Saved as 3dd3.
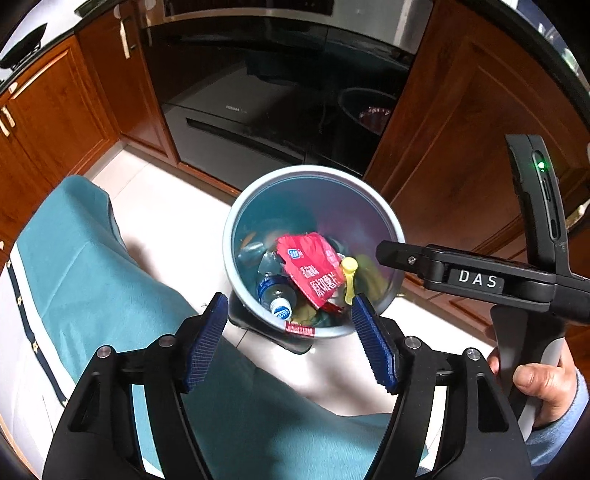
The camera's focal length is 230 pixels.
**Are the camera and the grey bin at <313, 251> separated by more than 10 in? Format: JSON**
{"value": true}

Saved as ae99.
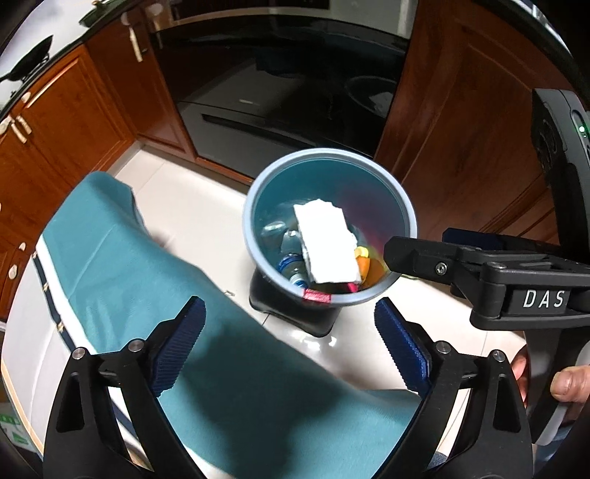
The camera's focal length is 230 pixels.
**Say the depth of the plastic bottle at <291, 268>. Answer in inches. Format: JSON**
{"value_in": 15}

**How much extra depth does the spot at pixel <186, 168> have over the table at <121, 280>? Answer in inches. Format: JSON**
{"value_in": 28}

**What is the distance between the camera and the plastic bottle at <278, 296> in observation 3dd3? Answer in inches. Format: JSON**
{"value_in": 14}

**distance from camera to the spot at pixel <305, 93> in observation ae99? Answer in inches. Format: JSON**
{"value_in": 14}

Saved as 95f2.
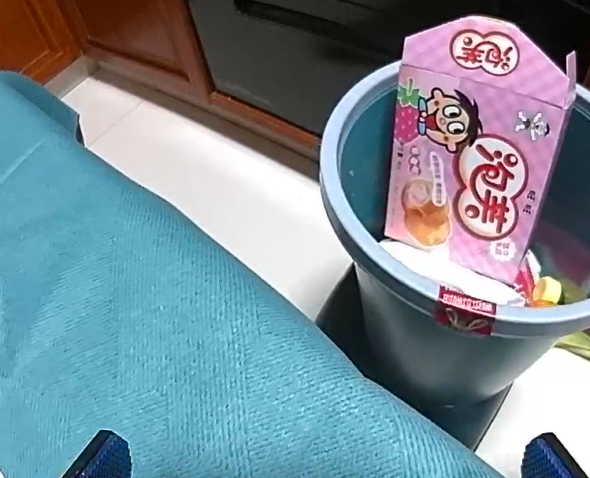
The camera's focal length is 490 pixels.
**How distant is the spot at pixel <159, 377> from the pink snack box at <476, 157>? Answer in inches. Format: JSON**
{"value_in": 10}

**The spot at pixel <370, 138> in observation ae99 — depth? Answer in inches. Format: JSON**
{"value_in": 14}

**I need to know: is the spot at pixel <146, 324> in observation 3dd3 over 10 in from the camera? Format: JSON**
{"value": false}

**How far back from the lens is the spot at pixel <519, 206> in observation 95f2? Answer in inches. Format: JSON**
{"value_in": 12}

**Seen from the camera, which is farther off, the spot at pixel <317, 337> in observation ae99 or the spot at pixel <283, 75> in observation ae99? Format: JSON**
{"value": "spot at pixel <317, 337> in observation ae99"}

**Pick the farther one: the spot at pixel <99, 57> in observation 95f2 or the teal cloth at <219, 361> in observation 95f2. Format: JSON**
{"value": "spot at pixel <99, 57> in observation 95f2"}

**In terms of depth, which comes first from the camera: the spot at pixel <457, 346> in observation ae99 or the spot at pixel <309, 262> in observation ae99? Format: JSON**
{"value": "spot at pixel <309, 262> in observation ae99"}

